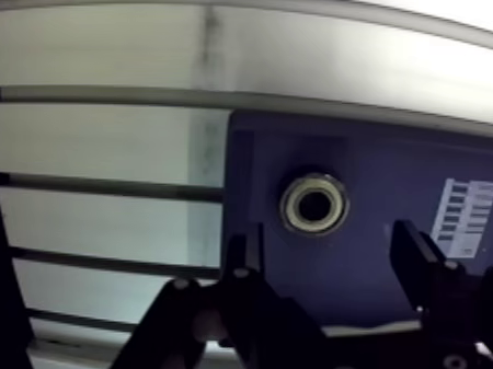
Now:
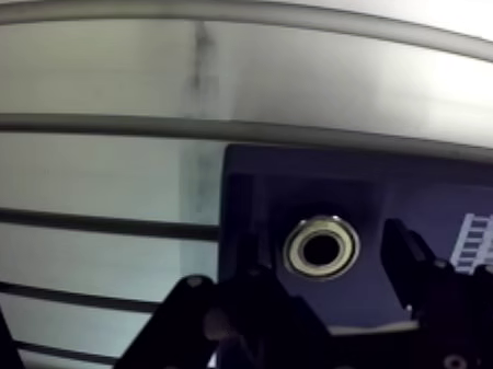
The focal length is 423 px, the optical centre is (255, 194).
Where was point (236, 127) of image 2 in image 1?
[239, 97]
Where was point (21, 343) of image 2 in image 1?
[33, 310]
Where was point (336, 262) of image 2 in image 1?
[328, 218]
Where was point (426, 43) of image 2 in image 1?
[407, 25]
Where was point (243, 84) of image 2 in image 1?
[247, 60]
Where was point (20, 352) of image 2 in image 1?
[31, 320]
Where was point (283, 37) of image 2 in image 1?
[281, 20]
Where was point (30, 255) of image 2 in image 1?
[47, 220]
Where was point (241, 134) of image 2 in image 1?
[244, 103]
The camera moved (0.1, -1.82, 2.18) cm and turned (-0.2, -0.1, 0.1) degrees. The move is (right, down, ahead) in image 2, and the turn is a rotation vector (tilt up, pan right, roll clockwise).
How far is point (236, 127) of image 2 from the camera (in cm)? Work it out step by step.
Match in image 1: (239, 97)
Lens distortion: small
Without the rotation = (239, 97) rotated by (0.2, 0.1, -0.1) degrees = (240, 95)
Disparity in y = 95 − 127 = -32 px
Pixels from centre = 95 − 194 = -99 px
Depth = (focal length × move down − pixels from centre × move ahead) ÷ disparity = (423 × (-1.82) − (-99) × 2.18) ÷ (-32) = (-769.86 − (-215.82)) ÷ (-32) = -554.04 ÷ (-32) = 17.3 cm
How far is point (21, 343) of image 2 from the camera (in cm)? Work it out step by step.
Match in image 1: (33, 310)
Lens distortion: too large to triangulate
Depth ≈ 23.3 cm
